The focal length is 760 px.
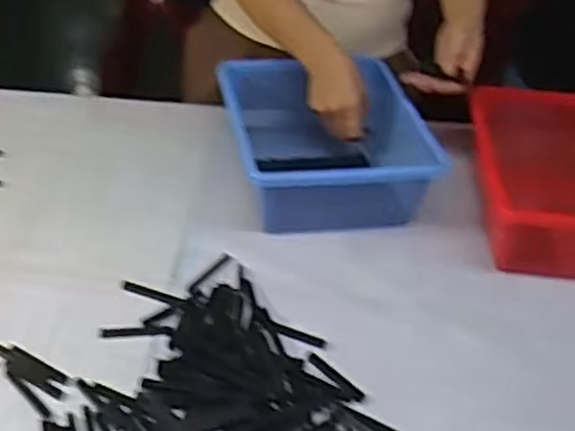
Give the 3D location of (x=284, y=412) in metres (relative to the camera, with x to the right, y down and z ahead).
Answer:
(-0.003, 0.187, 0.715)

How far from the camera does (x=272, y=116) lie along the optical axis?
3.642 ft

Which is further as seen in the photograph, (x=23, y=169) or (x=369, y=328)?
(x=23, y=169)

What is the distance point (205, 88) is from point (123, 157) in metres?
0.220

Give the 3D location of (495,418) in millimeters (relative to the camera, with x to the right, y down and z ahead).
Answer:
(198, 194, 739)

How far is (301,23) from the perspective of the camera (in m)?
1.055

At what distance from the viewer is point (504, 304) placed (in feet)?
2.920

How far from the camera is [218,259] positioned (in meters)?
0.899

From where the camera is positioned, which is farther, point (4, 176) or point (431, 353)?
point (4, 176)

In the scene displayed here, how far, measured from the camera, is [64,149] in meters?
1.100

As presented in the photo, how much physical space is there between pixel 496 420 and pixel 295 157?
51.5 centimetres

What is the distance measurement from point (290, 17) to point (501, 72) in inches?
16.31

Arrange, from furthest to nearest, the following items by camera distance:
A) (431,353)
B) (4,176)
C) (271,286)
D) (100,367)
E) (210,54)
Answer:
1. (210,54)
2. (4,176)
3. (271,286)
4. (431,353)
5. (100,367)

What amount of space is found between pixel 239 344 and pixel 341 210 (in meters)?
0.265

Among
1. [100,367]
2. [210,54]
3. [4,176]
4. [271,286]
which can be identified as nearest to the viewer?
[100,367]

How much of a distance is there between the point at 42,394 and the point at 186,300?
0.621 feet

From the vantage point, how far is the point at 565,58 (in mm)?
1226

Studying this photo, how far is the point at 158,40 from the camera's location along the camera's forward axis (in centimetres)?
190.6

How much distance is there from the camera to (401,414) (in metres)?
0.736

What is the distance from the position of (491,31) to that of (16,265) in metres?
0.855

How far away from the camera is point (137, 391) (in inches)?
28.25

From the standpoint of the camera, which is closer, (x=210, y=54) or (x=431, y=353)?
(x=431, y=353)

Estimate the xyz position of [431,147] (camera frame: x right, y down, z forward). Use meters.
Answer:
(0.172, -0.081, 0.949)
